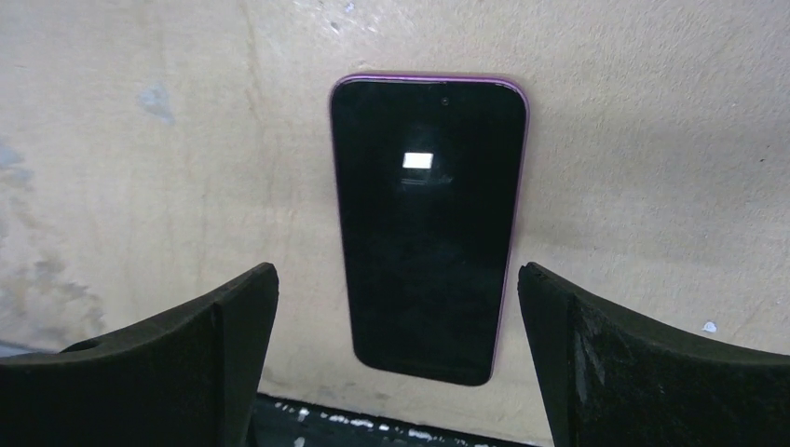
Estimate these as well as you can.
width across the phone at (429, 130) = 7.1cm
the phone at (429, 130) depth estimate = 14.7cm
